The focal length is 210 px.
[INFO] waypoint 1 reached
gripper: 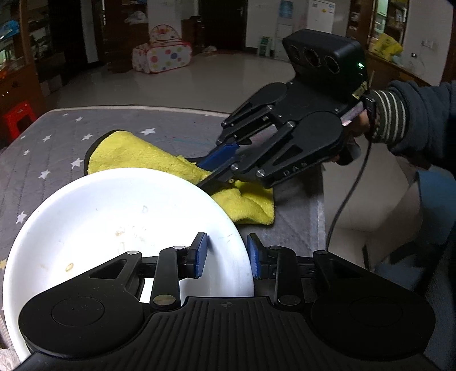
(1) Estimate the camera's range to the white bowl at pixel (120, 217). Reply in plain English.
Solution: The white bowl at pixel (120, 217) lies at roughly 17.4 centimeters from the camera.
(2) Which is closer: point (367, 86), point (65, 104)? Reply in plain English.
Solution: Of point (65, 104) and point (367, 86), the one nearer the lens is point (367, 86).
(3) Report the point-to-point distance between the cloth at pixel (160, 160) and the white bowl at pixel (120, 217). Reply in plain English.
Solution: The estimated distance from the white bowl at pixel (120, 217) to the cloth at pixel (160, 160) is 6.6 centimeters.
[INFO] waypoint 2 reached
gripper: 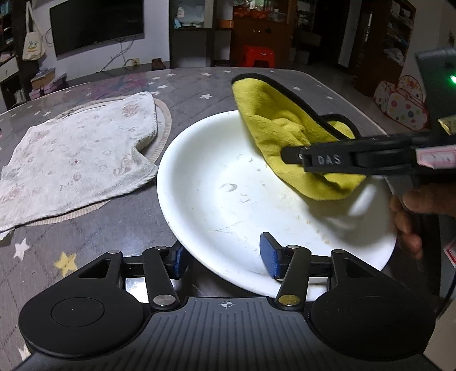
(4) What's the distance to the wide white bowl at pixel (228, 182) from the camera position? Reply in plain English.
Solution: The range from the camera to the wide white bowl at pixel (228, 182) is 21.4 centimeters.
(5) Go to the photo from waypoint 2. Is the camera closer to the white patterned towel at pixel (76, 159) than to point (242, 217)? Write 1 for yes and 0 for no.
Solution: 0
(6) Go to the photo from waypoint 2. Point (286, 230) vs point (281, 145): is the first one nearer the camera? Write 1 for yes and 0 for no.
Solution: 1
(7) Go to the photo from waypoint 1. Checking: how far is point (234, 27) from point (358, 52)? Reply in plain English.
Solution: A straight line from point (234, 27) to point (358, 52) would be 466.2 centimeters long.
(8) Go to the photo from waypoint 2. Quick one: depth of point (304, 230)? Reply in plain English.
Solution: The distance between the lens and point (304, 230) is 18.1 centimeters.
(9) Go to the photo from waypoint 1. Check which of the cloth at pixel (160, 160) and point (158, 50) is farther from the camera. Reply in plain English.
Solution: When the cloth at pixel (160, 160) and point (158, 50) are compared by camera distance, the farther is point (158, 50).
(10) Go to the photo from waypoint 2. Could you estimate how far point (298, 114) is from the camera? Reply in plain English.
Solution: The distance from the camera to point (298, 114) is 22.7 centimeters.
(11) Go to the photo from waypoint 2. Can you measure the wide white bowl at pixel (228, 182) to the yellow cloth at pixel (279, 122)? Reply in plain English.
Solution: Straight-line distance, the wide white bowl at pixel (228, 182) to the yellow cloth at pixel (279, 122): 9.2 centimeters.
